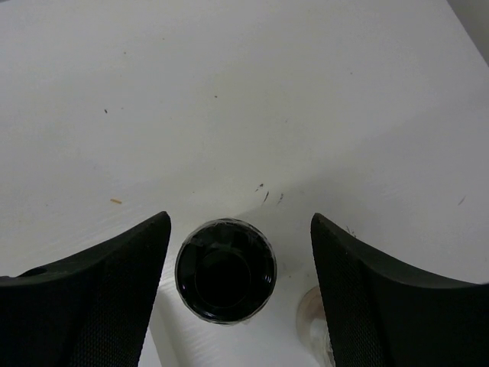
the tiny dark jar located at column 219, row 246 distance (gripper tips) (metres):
0.016
